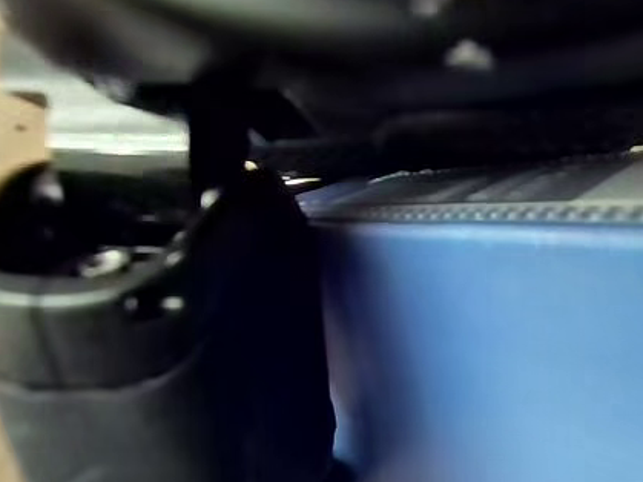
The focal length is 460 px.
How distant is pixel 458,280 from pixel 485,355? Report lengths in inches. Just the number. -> 0.4
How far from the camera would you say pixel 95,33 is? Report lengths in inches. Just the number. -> 2.0
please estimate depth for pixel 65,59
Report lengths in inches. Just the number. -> 2.2
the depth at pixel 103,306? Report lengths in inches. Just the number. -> 1.8
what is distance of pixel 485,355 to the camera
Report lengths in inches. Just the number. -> 2.3
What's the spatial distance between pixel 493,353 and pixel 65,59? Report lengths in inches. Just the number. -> 2.3
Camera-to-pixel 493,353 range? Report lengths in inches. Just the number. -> 2.3
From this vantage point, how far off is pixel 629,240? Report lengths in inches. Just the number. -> 1.8
